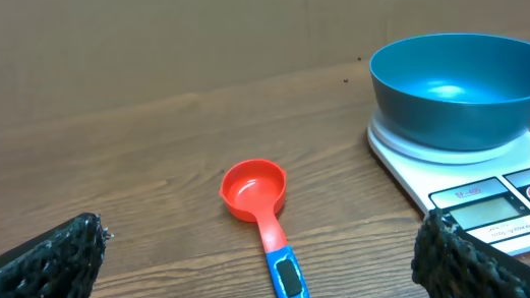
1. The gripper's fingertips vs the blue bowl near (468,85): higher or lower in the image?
lower
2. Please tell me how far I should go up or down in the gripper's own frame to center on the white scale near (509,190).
down by 11 centimetres
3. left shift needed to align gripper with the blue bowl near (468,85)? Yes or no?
no
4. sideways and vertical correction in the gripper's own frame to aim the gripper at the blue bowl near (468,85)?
right by 24 centimetres, down by 7 centimetres
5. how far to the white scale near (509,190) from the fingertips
about 28 centimetres
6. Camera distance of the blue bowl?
about 38 centimetres
